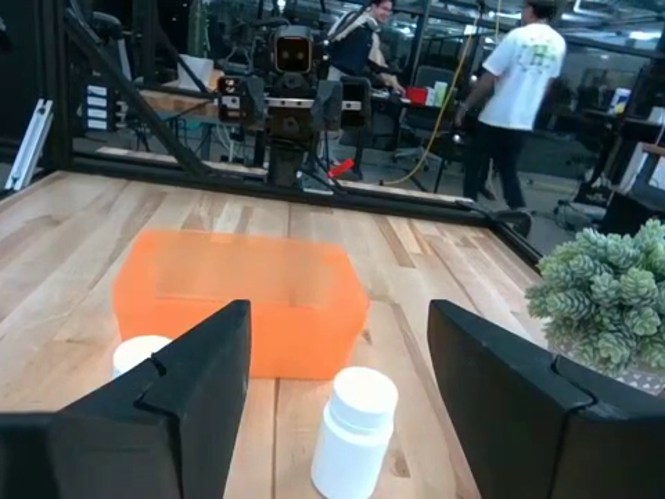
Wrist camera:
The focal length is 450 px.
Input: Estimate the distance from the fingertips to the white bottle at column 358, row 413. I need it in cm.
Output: 14
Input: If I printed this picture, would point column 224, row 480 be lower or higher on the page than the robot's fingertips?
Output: lower
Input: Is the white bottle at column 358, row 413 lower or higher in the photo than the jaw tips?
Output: lower
